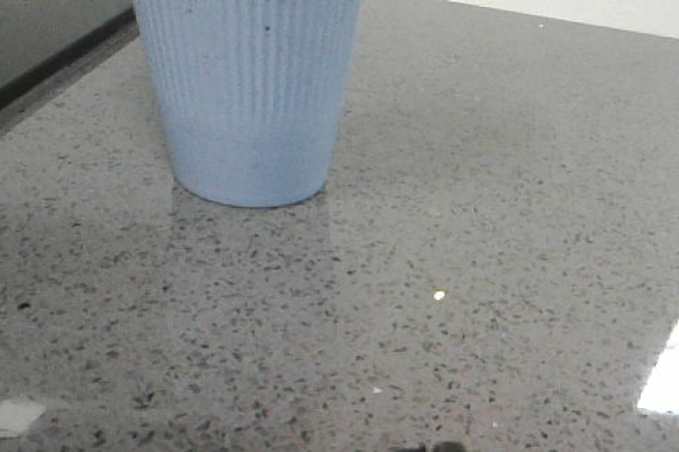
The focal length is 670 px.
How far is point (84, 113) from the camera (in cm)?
27.3
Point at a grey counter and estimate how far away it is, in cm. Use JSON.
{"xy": [540, 344], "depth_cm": 20.0}
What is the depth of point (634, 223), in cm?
27.3
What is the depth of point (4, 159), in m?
0.235
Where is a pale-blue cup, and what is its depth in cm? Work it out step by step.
Position in the image: (248, 89)
Edges: (158, 104), (341, 104)
Apparent size = 341 - 158 = 183 px
Real size: about 5.9 cm
Depth = focal length * real size / apparent size = 670 * 5.9 / 183 = 21.6 cm
